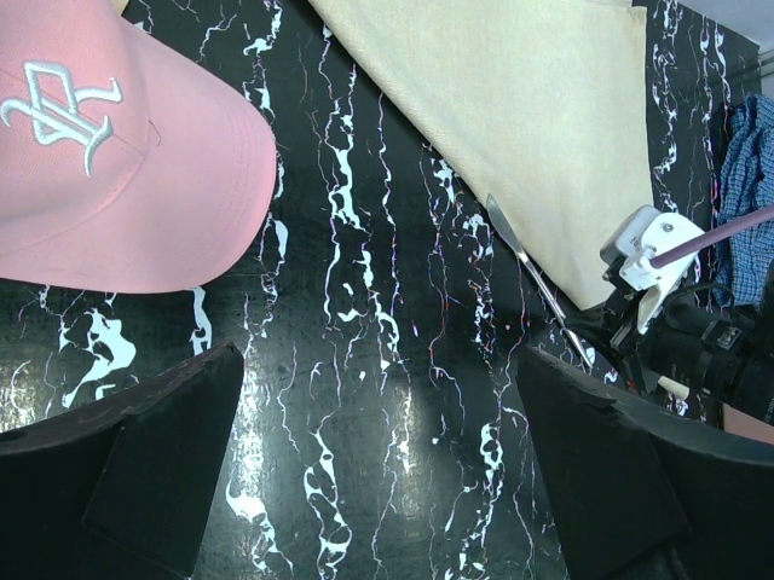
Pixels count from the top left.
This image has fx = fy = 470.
What lateral offset separates the thin shiny grey utensil from the gripper's fingertips? In cm, please.
10.2 to the right
The cloth at (525, 90) right of the gripper? Reply YES or NO.
YES
Which way must you shift to be aligned with the pink cap: left or right?
left
How much more forward travel do the fingers need to be level with the thin shiny grey utensil? In cm, please.
25.4
Is the cloth at (525, 90) beyond where the jaws end up after a 80 centimetres advance along their pointing direction? Reply YES or NO.
NO
Determine if the end effector, advanced 31 centimetres along its pointing direction, would still be short of the pink cap. Reply YES or NO.
NO
